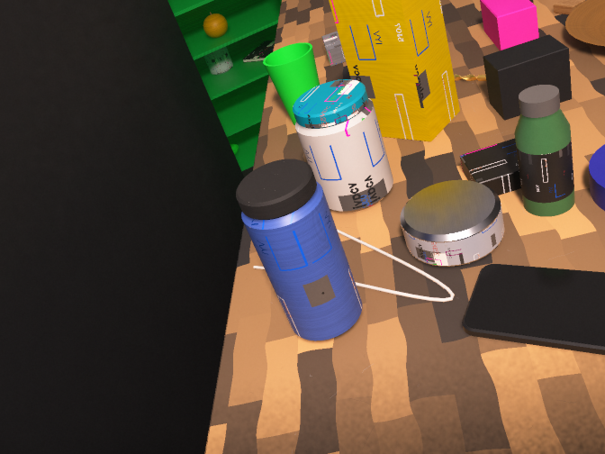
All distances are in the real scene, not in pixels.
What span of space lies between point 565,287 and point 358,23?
1.149 feet

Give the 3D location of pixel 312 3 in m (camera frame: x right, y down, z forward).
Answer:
(0.022, -0.470, 1.267)

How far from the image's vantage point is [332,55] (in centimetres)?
93.9

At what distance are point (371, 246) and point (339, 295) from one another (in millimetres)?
109

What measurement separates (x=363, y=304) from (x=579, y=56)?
451 millimetres

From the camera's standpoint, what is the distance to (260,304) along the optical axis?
21.44 inches

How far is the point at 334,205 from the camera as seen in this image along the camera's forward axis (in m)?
0.612

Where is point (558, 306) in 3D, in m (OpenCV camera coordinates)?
(0.182, 0.057, 0.428)

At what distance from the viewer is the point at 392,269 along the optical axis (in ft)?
1.727

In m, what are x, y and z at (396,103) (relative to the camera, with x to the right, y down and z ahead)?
(0.105, -0.138, 0.671)

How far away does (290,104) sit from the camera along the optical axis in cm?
79.0

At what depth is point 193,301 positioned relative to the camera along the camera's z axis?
3.912 ft

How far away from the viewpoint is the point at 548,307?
1.411 ft

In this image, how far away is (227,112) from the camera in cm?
221.7

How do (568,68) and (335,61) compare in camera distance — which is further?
(335,61)

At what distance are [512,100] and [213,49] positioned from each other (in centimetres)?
142.6

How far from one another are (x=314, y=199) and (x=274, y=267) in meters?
0.060

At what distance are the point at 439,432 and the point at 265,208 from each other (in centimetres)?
18.5

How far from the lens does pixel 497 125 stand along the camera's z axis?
0.660 m
